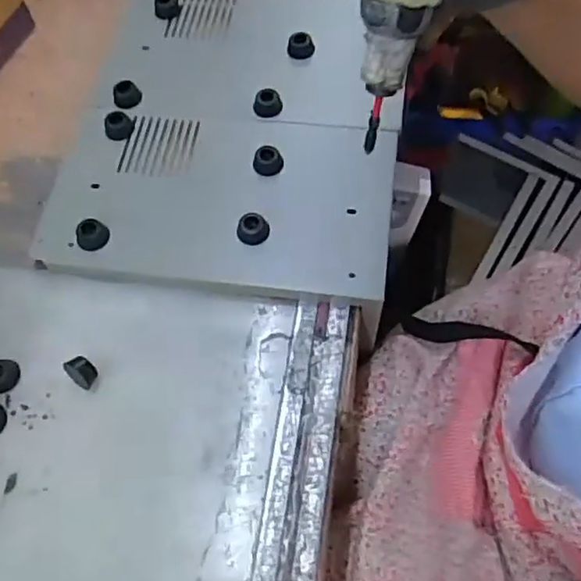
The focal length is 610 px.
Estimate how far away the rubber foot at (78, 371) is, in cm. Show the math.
Opposite edges: (64, 362), (90, 388)
Physical span ≈ 2.7 cm
Apparent span = √((90 - 64)² + (388 - 362)²) = 37 px
Depth = focal length × physical span / apparent span = 610 × 2.7 / 37 = 44.5 cm
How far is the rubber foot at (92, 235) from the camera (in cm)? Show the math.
Opposite edges: (75, 235), (110, 235)
Physical span ≈ 2.7 cm
Apparent span = 110 - 75 = 35 px
Depth = focal length × physical span / apparent span = 610 × 2.7 / 35 = 47.1 cm
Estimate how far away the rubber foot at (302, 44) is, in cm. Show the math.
Opposite edges: (300, 31), (300, 60)
Physical span ≈ 2.6 cm
Apparent span = 60 - 31 = 29 px
Depth = focal length × physical span / apparent span = 610 × 2.6 / 29 = 54.7 cm
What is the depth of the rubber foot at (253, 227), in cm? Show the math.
Opposite edges: (253, 212), (253, 246)
Physical span ≈ 2.6 cm
Apparent span = 246 - 212 = 34 px
Depth = focal length × physical span / apparent span = 610 × 2.6 / 34 = 46.6 cm
